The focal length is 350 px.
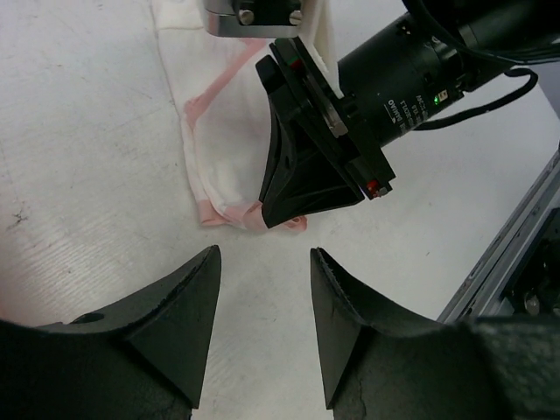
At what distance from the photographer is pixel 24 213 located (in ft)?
0.720

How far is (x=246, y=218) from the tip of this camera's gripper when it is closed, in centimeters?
12.7

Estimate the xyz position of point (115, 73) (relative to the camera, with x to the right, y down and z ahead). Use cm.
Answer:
(-12.6, -10.8, 26.4)

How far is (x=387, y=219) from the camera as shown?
35.4 cm

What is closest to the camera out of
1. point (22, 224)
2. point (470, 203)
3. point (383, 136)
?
point (383, 136)

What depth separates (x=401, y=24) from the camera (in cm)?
17.7

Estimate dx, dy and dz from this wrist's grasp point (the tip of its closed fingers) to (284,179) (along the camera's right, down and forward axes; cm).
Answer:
(0.9, -3.8, 6.5)

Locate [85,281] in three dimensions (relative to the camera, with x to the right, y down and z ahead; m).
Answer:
(-0.128, 0.045, 0.227)

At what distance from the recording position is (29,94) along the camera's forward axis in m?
0.235

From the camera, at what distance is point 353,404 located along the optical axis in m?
0.071

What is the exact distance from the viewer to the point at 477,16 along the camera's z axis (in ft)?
0.526

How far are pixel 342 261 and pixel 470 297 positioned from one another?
179mm

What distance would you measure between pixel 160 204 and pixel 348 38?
284 millimetres

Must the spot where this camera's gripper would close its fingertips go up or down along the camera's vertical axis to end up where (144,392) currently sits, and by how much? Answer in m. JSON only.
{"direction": "down", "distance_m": 0.018}

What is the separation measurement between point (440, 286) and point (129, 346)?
371 mm

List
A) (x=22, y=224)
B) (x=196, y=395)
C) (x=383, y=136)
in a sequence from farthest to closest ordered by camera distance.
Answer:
(x=22, y=224) → (x=383, y=136) → (x=196, y=395)

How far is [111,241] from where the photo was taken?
239mm

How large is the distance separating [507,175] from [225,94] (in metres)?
0.402

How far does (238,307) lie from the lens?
0.268 meters

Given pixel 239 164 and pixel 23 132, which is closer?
pixel 23 132

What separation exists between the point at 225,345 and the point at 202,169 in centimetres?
13.8

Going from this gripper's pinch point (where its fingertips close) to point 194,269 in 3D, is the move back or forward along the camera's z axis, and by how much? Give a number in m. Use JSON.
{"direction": "back", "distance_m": 0.038}

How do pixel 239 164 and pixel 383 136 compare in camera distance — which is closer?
pixel 383 136

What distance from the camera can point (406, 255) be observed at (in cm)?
35.5

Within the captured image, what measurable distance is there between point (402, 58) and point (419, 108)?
0.091 ft

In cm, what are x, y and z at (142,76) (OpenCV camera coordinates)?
(-10.9, -11.0, 27.3)

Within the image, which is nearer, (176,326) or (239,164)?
(176,326)
